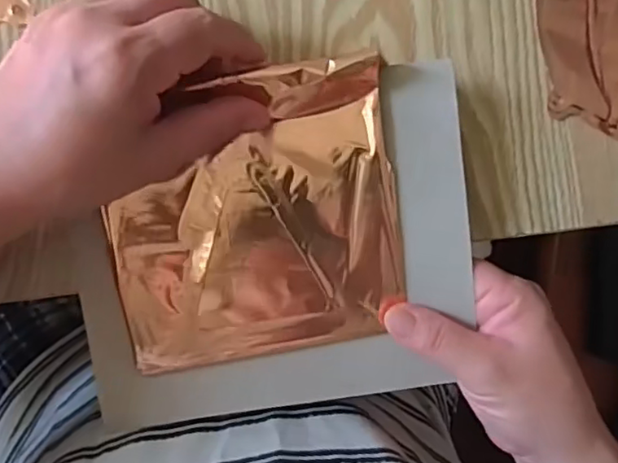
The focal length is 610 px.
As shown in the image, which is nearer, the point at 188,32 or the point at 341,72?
the point at 188,32

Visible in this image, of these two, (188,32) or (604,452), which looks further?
(604,452)

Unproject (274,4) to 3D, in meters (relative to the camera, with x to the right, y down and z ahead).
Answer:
(-0.017, -0.113, 0.304)

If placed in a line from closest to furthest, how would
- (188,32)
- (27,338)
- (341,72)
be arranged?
(188,32)
(341,72)
(27,338)

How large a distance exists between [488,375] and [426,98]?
13.6 cm

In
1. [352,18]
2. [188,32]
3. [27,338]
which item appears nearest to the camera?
[188,32]

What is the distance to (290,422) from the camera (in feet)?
1.05

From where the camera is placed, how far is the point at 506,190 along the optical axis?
0.32 m

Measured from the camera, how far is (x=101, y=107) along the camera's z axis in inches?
9.06

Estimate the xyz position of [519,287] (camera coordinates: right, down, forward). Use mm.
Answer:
(105, 28, 297)

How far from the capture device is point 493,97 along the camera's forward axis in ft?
1.04

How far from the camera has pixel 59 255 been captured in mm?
299

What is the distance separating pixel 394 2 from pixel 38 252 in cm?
21.5

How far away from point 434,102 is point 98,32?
0.15 meters

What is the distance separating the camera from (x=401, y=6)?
0.31 meters

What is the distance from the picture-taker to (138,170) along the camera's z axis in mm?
258

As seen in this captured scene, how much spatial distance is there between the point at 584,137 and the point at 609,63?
0.139ft

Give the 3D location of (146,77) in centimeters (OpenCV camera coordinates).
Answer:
(-6.0, -5.8, 23.2)

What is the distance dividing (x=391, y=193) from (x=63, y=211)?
0.15 metres

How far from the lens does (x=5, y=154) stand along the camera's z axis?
230mm

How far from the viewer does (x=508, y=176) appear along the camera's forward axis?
32.0 cm

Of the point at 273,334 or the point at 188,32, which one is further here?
the point at 273,334

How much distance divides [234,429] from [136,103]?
0.571ft
